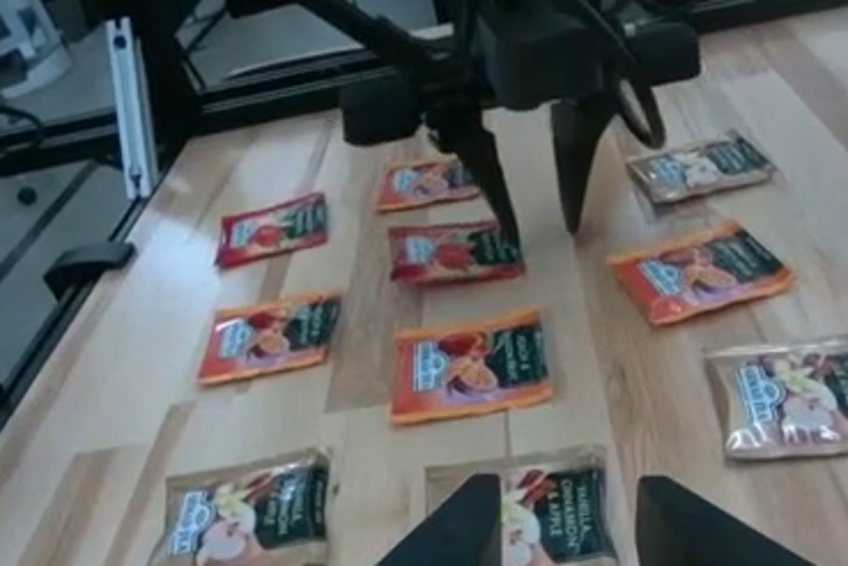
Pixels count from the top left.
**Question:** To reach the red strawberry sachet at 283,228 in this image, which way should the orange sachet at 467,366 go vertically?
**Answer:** up

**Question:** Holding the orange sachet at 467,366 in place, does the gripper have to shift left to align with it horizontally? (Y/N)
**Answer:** Y

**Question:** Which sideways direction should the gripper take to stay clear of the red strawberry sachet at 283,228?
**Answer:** right

